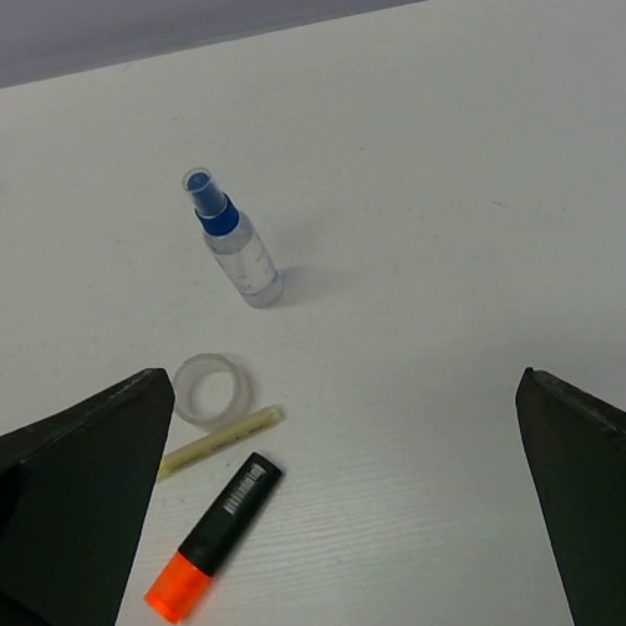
- In this image, is the blue-capped bottle located at column 234, row 243 narrower than 0.64 inches?
= no
- Jaw opening for the orange highlighter located at column 176, row 591 in inches? Just the number.
= 1.0
- distance from camera to the orange highlighter located at column 176, row 591 in inches? Just the number.
= 13.1
